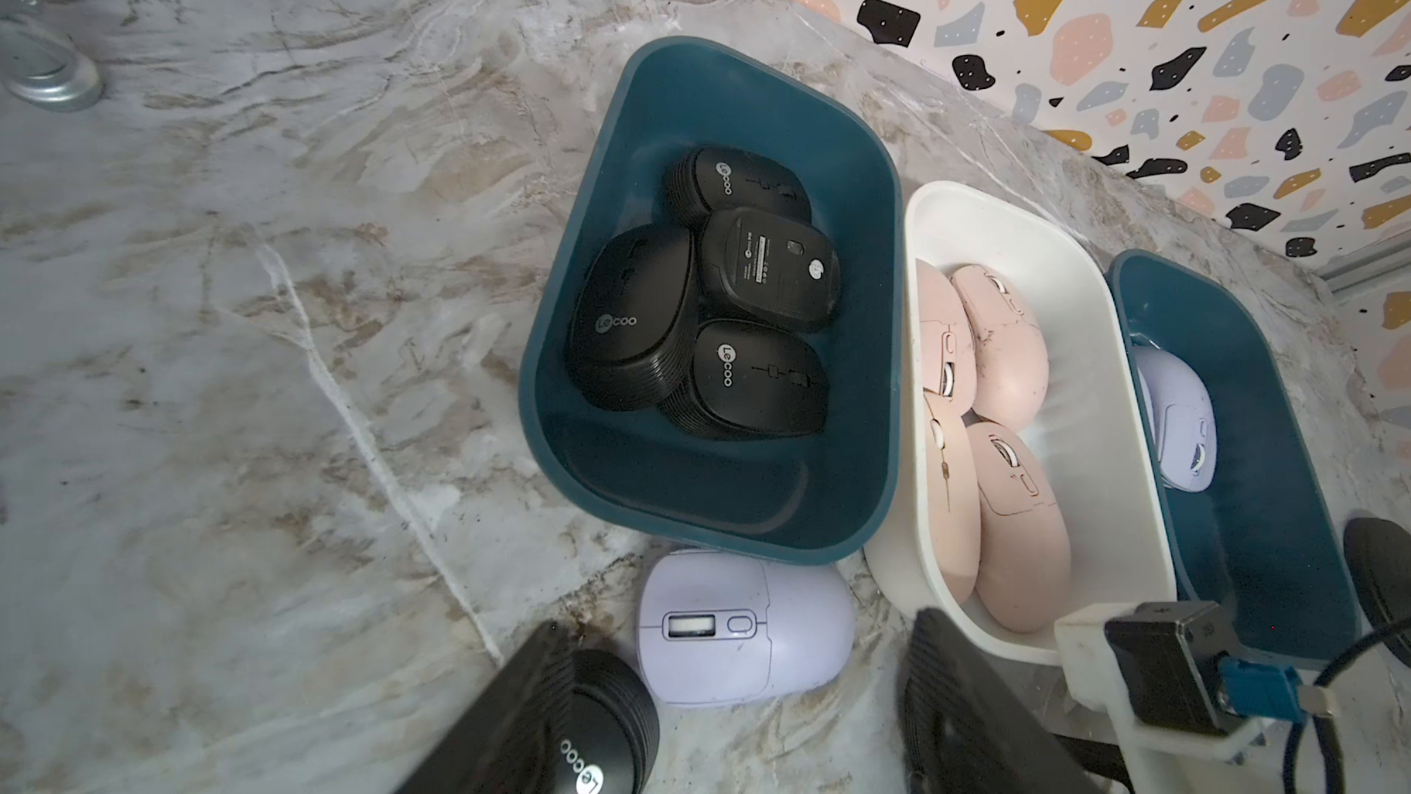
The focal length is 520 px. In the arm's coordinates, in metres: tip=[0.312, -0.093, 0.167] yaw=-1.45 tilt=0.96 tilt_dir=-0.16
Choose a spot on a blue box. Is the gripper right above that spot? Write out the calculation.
Blue box: at (859, 252)
Spot straight below the gripper: (599, 623)
Offset right in the image ≈ 0.129 m
Offset up in the image ≈ 0.187 m
Image right, in the arm's axes = (cos(yaw), sin(yaw)) = (cos(-1.45), sin(-1.45)) = (0.121, -0.993)
Image up, in the arm's axes = (-sin(yaw), cos(yaw)) = (0.993, 0.121)
Move = offset right × image right + offset up × image up = 0.129 × (0.121, -0.993) + 0.187 × (0.993, 0.121) = (0.201, -0.105) m
Goal = tip + move = (0.312, -0.093) + (0.201, -0.105) = (0.513, -0.198) m
Distance to move = √(0.201² + (-0.105)²) = 0.227 m
Lined up (within 0.02 m)? 0.227 ≥ 0.02, so no
